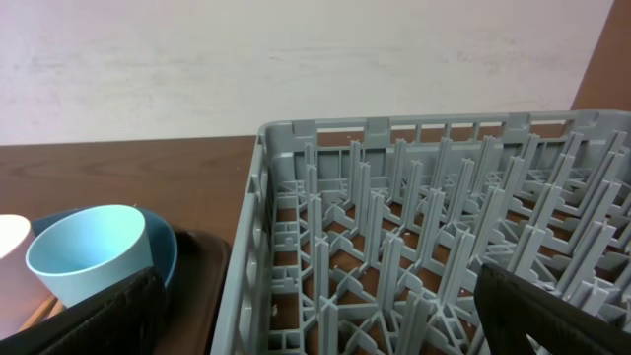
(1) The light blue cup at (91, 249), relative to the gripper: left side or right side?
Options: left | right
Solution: left
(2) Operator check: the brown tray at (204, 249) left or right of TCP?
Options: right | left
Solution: left
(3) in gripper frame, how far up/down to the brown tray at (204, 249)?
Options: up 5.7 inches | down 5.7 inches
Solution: down 5.7 inches
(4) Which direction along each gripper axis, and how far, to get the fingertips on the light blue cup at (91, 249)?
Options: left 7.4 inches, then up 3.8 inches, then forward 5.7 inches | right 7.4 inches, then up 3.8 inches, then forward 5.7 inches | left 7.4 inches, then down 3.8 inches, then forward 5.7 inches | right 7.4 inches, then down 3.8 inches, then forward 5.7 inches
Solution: left 7.4 inches, then down 3.8 inches, then forward 5.7 inches
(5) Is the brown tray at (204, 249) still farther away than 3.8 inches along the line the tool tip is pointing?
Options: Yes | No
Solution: Yes
